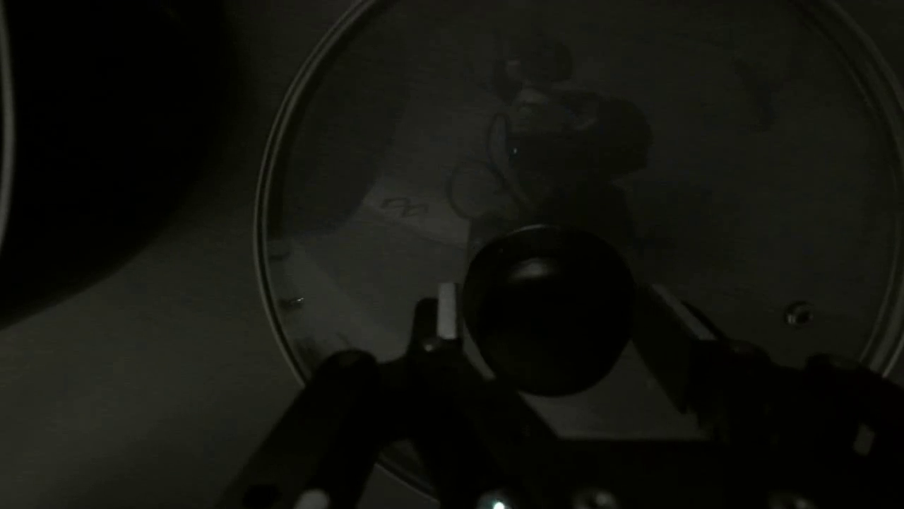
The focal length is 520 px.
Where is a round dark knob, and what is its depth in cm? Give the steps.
Pixel: (547, 310)
Opposite edges: (538, 395), (554, 226)
Size in the image = √((554 - 538)² + (395 - 226)²) = 170 px
True size ≈ 5.3 cm
Distance from the camera = focal length · true size / size in the image = 520 · 5.3 / 170 = 16.2 cm
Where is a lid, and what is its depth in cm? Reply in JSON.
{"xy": [712, 225], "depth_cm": 19.5}
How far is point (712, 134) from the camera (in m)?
0.184
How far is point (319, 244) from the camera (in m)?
0.226
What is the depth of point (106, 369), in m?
0.285
